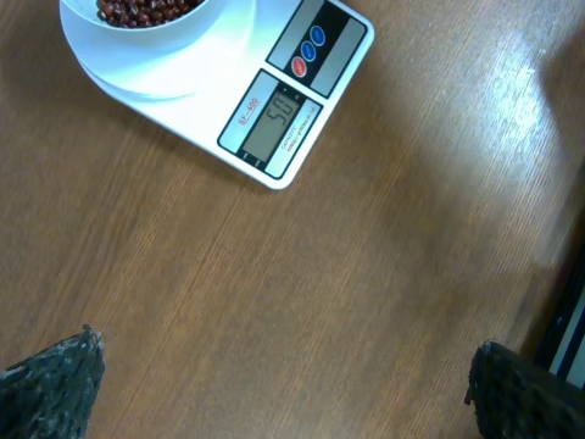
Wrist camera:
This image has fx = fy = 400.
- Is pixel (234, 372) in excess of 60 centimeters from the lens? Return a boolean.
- False
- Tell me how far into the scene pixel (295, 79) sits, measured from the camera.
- 30.1 centimeters.
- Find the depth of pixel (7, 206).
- 31.1 centimeters.
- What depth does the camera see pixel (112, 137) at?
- 31.6 centimeters.
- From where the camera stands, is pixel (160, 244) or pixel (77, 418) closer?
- Pixel (77, 418).
